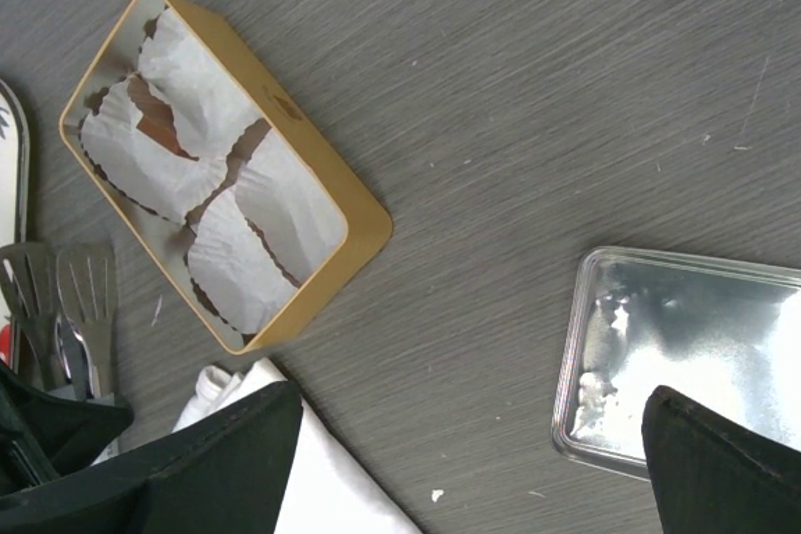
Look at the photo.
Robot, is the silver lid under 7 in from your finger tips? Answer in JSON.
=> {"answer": false}
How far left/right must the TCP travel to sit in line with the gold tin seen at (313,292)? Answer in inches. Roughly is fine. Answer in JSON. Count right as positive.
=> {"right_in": -4}
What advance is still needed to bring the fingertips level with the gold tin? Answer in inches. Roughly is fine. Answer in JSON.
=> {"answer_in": 6}
